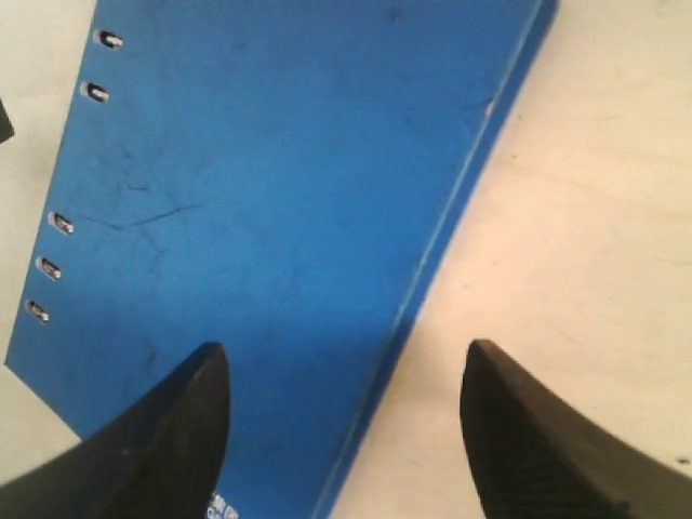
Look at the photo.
Q1. how far left right up down to get on the binder at <269, 194>
Options: right by 2.1cm, then up by 3.0cm | right by 2.1cm, then down by 3.0cm | left by 2.1cm, then up by 3.0cm | left by 2.1cm, then down by 3.0cm
A1. left by 2.1cm, then up by 3.0cm

Q2. Please estimate how far the binder at <269, 194> lies ahead of the gripper tips along its pointing axis.
Options: 2.2cm | 4.8cm
A2. 4.8cm

